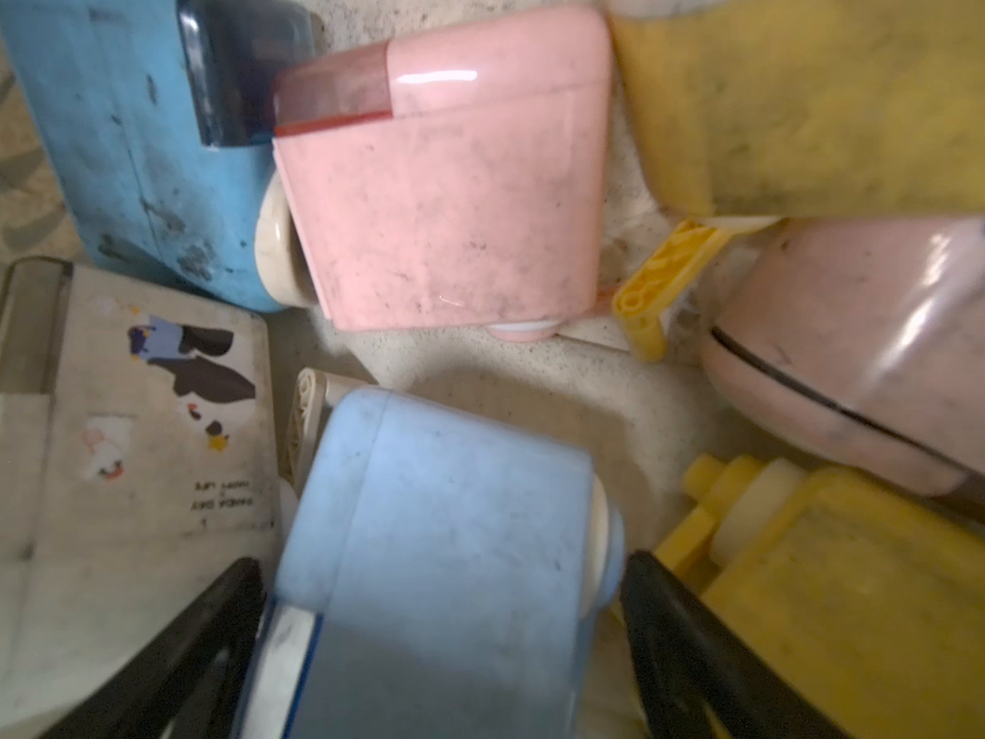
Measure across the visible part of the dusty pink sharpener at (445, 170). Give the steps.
Physical size ≈ 7.5 cm
Edge pixels: (279, 168), (603, 173)
Size in the image = √((603 − 279)² + (173 − 168)²) = 324 px
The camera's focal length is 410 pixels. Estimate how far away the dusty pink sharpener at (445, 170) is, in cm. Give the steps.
Distance = focal length × physical size ÷ size in the image = 410 × 7.5 ÷ 324 = 9.5 cm
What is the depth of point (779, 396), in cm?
10.0
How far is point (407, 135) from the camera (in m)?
0.091
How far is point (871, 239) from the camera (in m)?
0.089
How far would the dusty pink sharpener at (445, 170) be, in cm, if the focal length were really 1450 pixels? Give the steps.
Distance = focal length × physical size ÷ size in the image = 1450 × 7.5 ÷ 324 = 33.6 cm
